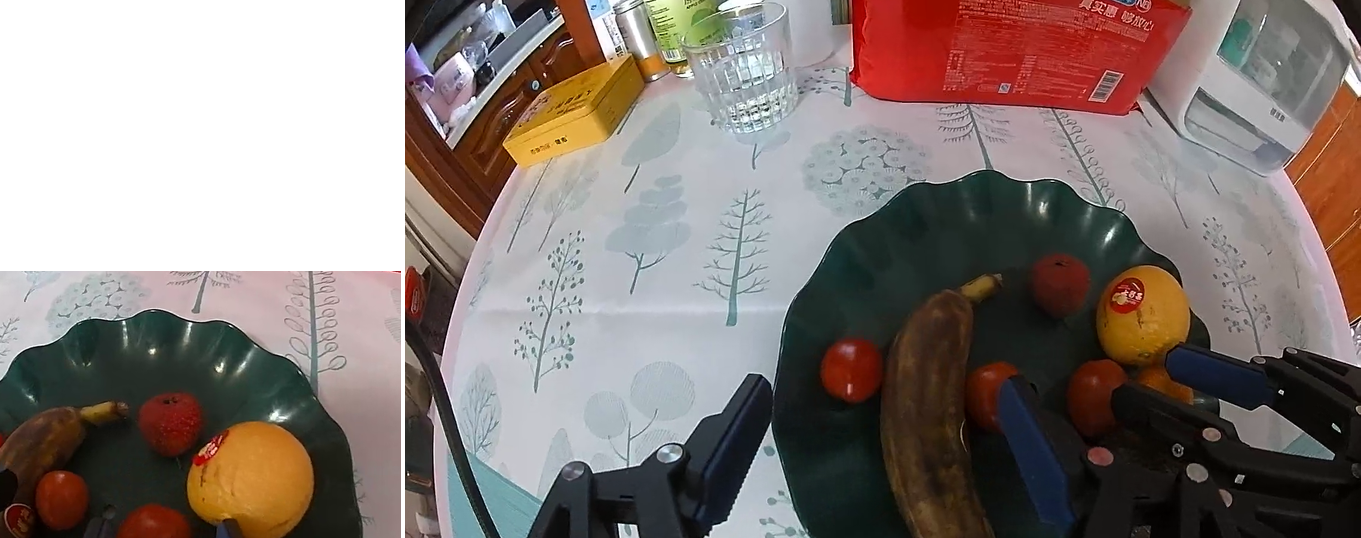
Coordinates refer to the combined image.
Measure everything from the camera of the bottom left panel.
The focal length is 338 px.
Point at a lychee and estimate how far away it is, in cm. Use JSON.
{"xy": [169, 415], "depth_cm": 16.5}
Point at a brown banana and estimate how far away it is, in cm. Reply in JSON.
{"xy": [39, 446], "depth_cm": 17.2}
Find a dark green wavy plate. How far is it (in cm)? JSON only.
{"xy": [139, 342], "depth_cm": 20.4}
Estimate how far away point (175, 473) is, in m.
0.178
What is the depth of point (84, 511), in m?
0.168
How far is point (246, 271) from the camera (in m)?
0.244
